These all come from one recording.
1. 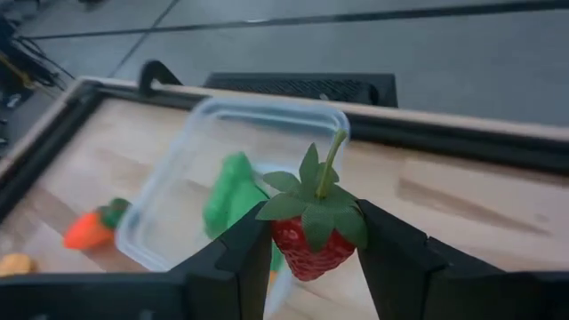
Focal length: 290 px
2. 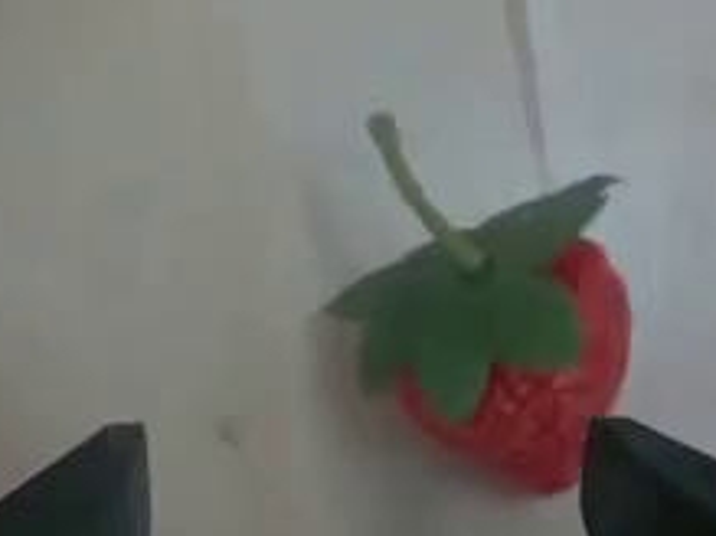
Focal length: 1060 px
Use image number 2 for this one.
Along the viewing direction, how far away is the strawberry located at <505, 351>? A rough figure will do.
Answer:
Roughly 0.14 meters.
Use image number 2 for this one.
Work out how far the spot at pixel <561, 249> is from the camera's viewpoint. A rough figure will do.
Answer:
Roughly 0.15 meters.
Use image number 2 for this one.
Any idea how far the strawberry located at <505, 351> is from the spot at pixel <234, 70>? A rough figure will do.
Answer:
Roughly 0.06 meters.
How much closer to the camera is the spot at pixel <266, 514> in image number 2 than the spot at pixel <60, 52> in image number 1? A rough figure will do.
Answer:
3.44 meters.
